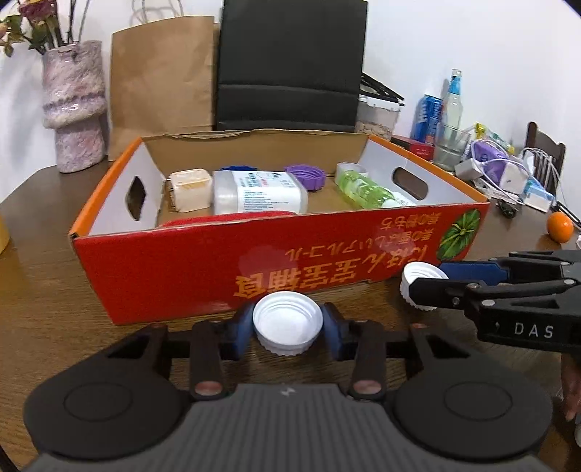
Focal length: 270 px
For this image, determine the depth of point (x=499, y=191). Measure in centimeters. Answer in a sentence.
Looking through the camera, point (x=499, y=191) is about 43.2 centimeters away.
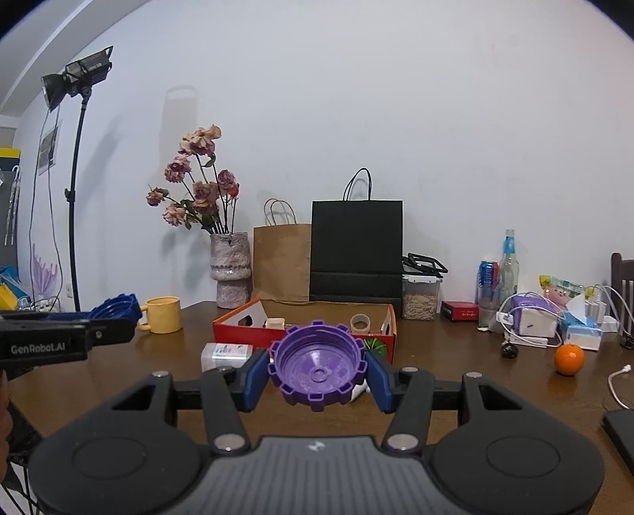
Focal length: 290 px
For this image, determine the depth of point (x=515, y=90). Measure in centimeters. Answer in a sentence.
Looking through the camera, point (x=515, y=90) is about 66.1 centimeters away.
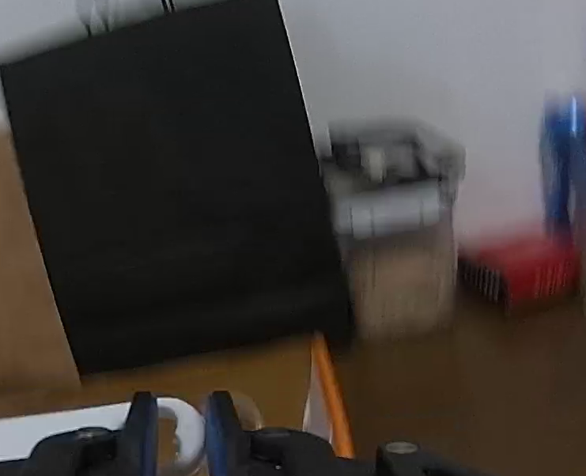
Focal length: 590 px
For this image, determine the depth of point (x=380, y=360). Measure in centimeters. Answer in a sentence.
Looking through the camera, point (x=380, y=360) is about 49.2 centimeters away.
